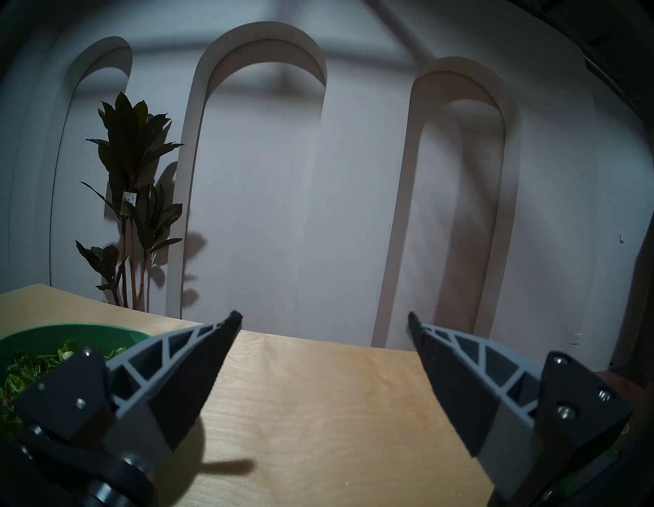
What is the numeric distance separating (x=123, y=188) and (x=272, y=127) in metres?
0.937

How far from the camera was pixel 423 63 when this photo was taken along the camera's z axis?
4.401 feet

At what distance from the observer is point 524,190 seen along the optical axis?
1420 millimetres

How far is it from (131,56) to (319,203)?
1.861 meters

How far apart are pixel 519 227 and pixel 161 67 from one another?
8.107 feet

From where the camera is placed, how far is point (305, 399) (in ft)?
1.093

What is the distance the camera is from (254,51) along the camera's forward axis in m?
1.479

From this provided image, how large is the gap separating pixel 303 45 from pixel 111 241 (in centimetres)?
175.8

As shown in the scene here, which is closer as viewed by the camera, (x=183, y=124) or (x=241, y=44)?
(x=183, y=124)

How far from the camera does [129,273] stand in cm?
137.0

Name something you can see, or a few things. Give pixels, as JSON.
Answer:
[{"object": "bowl", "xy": [70, 332]}]

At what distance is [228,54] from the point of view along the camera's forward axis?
1471mm

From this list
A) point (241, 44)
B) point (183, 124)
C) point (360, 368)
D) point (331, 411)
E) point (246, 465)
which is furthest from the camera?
point (241, 44)

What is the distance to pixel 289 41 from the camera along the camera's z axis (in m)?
1.458

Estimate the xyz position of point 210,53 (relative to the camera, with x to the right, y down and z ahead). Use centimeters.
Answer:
(-70.6, -125.6, 133.9)

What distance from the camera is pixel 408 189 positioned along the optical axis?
1605 millimetres

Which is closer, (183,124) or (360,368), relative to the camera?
(360,368)

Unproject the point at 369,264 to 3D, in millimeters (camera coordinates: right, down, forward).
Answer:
(269, 64, 1458)
